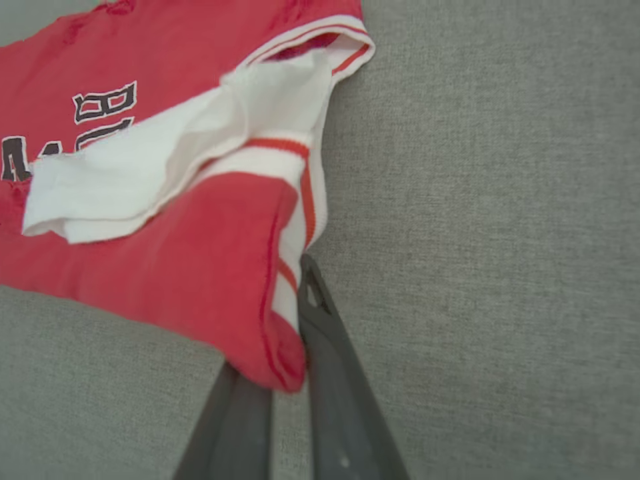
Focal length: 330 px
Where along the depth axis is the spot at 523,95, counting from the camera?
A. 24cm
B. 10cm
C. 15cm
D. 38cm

C

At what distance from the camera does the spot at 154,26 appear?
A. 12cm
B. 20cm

B

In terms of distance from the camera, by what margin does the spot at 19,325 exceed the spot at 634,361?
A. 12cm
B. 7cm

B

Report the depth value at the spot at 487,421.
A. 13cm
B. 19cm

A

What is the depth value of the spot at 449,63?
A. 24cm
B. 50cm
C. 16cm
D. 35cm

C

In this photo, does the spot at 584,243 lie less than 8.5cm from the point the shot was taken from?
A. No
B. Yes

A

